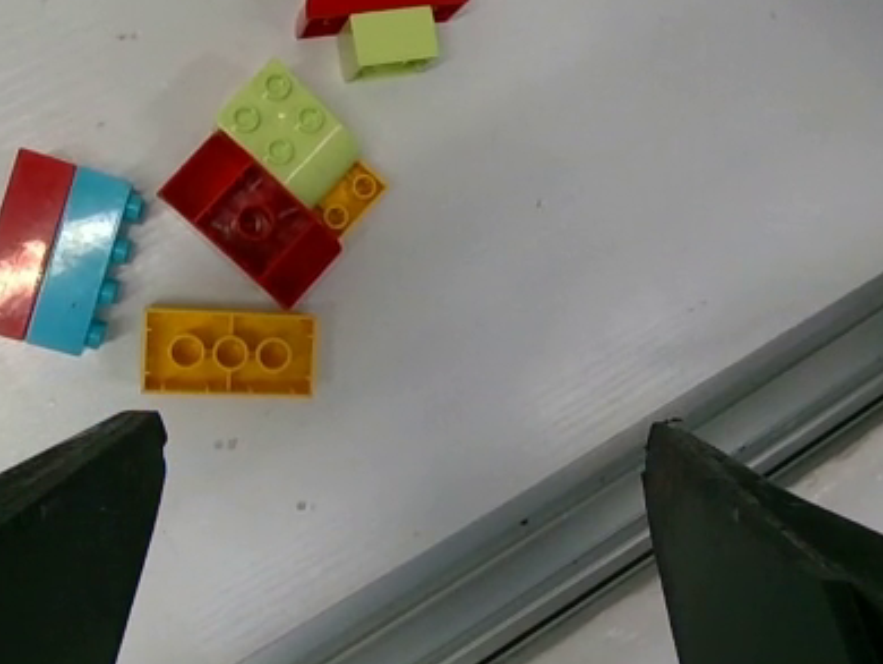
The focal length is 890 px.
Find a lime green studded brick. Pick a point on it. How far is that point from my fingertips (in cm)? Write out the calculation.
Where the fingertips would meet: at (398, 438), depth ≈ 14.9 cm
Lime green studded brick: at (270, 116), depth ≈ 31.3 cm
Forward = object depth - fingertip depth = 31.3 - 14.9 = 16.4 cm
Right of the fingertips ≈ -5.2 cm
Down from the fingertips ≈ -9.5 cm
Total distance = sqrt(forward^2 + right^2 + down^2) = sqrt(16.4^2 + (-5.2)^2 + (-9.5)^2) = 19.7 cm
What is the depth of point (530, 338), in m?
0.389
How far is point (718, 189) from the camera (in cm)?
40.8
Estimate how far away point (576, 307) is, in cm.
39.3
